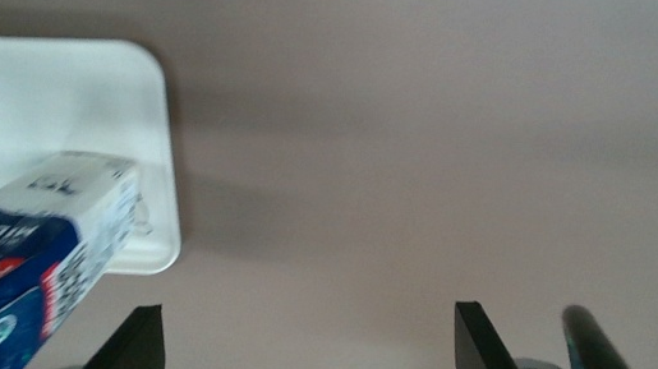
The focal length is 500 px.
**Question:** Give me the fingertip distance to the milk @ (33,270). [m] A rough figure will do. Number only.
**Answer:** 0.21

